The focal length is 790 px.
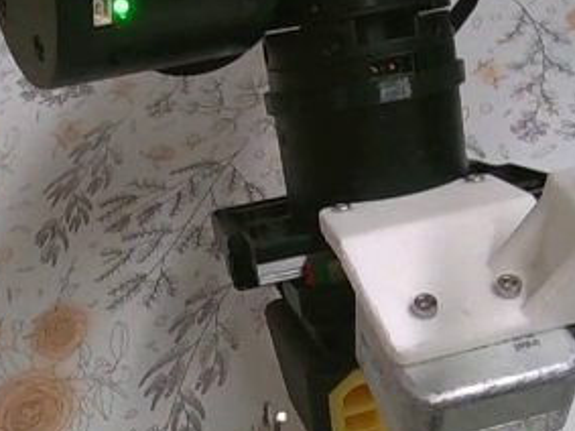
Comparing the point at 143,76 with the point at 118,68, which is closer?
the point at 118,68

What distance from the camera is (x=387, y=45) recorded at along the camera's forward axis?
0.21m

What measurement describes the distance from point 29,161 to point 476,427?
34.3 centimetres

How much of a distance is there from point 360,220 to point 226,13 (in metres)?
0.06

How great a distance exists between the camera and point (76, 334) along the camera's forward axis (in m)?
0.36

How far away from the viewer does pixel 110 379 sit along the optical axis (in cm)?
33.7

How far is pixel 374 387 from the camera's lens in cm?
18.8

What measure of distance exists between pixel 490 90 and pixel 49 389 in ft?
0.89

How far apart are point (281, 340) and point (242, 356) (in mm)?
79

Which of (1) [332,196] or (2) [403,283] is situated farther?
(1) [332,196]

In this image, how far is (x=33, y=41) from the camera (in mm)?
191

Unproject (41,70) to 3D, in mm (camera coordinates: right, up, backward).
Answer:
(-60, 35, -193)

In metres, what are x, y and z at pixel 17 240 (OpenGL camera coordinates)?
(-0.141, -0.013, -0.404)

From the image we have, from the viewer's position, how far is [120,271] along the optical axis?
1.243 ft

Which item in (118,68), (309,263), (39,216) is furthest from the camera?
(39,216)

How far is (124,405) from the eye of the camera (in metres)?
0.33

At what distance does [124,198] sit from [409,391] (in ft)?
0.91

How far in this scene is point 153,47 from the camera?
0.631ft

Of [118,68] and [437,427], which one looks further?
[118,68]

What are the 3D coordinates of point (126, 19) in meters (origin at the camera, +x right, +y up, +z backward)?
(-0.037, 0.045, -0.184)

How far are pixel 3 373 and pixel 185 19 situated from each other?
0.725 feet

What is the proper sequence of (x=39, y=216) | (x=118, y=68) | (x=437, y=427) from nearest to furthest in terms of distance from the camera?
(x=437, y=427) < (x=118, y=68) < (x=39, y=216)

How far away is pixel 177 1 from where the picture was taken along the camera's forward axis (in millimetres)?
189
